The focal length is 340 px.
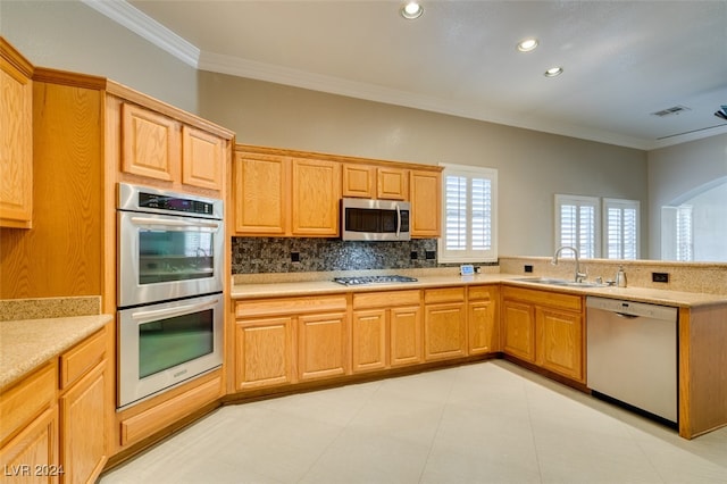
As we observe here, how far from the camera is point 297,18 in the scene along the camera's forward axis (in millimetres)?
2693

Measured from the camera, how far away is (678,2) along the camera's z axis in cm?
254

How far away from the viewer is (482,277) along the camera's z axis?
3.99m

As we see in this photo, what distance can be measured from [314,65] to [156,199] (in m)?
2.13

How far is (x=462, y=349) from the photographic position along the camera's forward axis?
3559 mm

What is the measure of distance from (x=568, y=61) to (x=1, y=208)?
14.6 feet

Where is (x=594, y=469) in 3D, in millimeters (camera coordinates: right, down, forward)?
(1325, 1305, 1932)

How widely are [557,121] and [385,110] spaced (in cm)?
280

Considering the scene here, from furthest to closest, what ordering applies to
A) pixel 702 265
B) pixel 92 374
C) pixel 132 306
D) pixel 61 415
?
1. pixel 702 265
2. pixel 132 306
3. pixel 92 374
4. pixel 61 415

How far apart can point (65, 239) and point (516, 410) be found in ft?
10.5

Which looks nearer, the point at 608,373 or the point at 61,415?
the point at 61,415

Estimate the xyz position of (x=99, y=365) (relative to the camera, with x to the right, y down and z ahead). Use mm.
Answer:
(-1397, 652, 1782)

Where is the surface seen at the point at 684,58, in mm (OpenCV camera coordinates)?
(3160, -1806, 3318)

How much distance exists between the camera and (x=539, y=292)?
3.31 meters

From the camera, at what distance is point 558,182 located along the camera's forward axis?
5.12 meters

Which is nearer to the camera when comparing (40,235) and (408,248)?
(40,235)

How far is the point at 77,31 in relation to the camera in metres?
2.33

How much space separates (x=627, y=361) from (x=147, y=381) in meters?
3.40

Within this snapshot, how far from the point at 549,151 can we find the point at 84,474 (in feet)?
19.4

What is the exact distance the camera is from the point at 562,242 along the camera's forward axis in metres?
5.08

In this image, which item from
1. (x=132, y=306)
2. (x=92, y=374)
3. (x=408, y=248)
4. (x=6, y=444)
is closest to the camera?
(x=6, y=444)

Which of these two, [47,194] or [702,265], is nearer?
[47,194]

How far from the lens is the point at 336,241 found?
366cm
